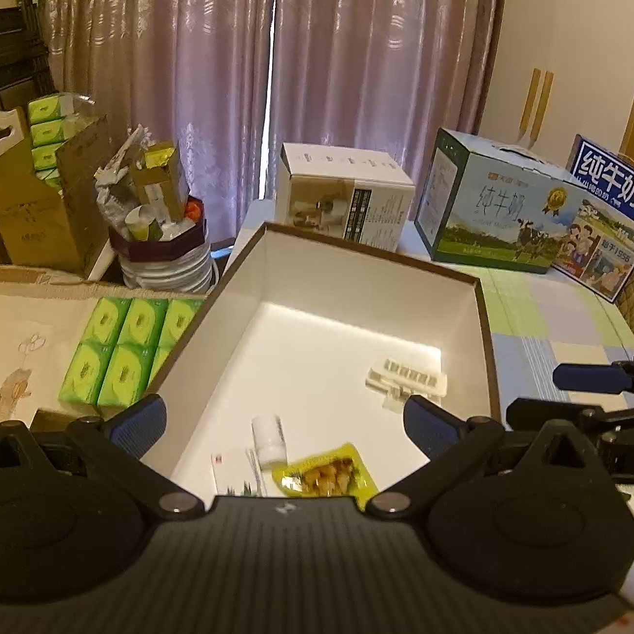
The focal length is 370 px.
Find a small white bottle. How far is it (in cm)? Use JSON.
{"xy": [266, 427], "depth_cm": 30.8}
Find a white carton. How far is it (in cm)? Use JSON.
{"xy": [353, 194], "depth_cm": 47.4}
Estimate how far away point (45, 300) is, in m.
0.808
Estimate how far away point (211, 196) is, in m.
1.544
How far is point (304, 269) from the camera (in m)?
0.410
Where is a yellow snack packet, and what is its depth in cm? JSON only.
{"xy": [337, 472], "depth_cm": 29.4}
